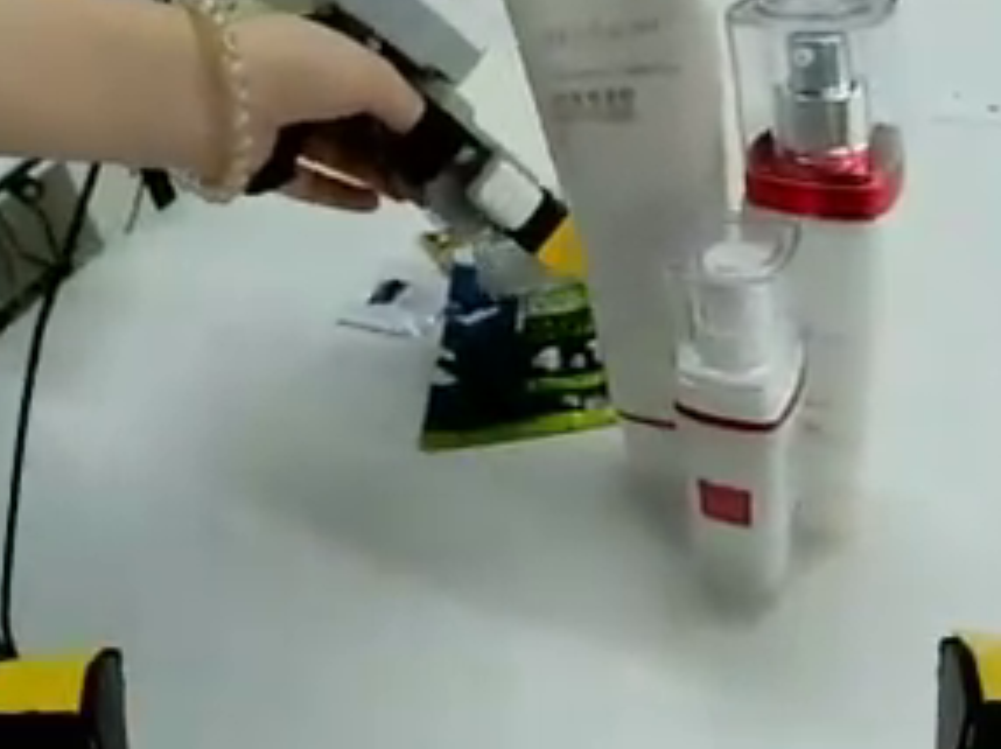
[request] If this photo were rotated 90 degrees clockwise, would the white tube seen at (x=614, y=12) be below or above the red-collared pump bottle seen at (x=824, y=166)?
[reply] above
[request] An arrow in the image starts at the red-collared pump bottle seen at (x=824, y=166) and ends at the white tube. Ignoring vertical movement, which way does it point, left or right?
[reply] left
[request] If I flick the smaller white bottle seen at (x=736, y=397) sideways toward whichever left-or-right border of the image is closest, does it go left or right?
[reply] right
